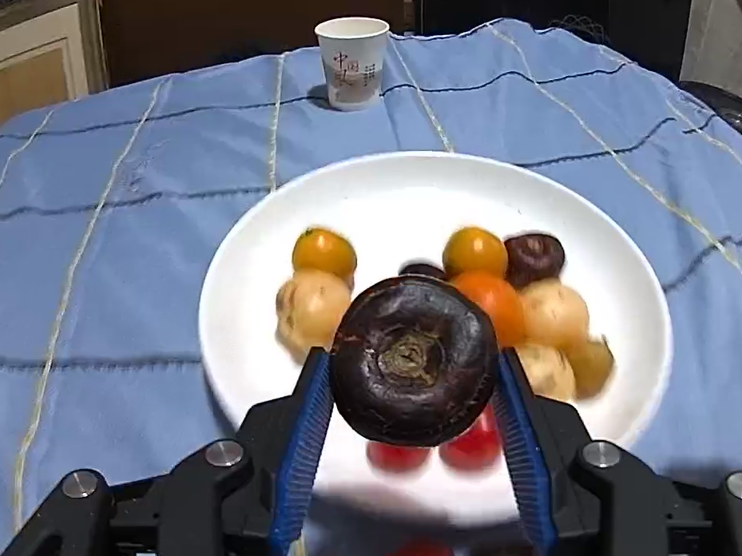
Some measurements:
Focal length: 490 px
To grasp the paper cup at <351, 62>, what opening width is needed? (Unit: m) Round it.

about 0.06 m

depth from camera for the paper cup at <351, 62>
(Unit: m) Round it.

about 0.45 m

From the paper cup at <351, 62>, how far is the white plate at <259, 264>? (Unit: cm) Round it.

about 25 cm

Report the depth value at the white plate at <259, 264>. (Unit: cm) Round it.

about 28 cm

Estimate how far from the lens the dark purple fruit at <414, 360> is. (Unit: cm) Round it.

about 11 cm

